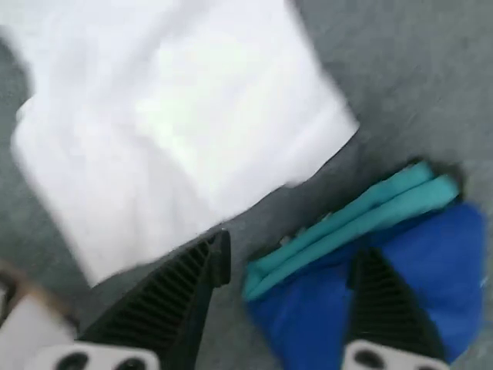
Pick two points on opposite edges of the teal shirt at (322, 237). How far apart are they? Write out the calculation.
Actual size ≈ 16.6 cm
Edges: (244, 276), (449, 175)
Size in the image = sqrt((449 - 244)^2 + (276 - 175)^2) = 229 px
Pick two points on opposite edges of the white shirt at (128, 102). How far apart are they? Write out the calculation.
Actual size ≈ 20.6 cm
Edges: (17, 162), (296, 14)
Size in the image = sqrt((296 - 17)^2 + (162 - 14)^2) = 316 px
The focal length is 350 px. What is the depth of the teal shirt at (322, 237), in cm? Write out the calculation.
Depth = focal length * actual size / size in the image = 350 * 16.6 / 229 = 25.4 cm
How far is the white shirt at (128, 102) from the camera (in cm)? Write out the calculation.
Depth = focal length * actual size / size in the image = 350 * 20.6 / 316 = 22.8 cm
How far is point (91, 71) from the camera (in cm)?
21.6
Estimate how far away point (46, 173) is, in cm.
22.2
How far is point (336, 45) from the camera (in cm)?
25.4
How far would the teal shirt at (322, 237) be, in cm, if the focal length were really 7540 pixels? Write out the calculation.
Depth = focal length * actual size / size in the image = 7540 * 16.6 / 229 = 546.6 cm
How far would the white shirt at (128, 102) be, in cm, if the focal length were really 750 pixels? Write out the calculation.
Depth = focal length * actual size / size in the image = 750 * 20.6 / 316 = 48.9 cm
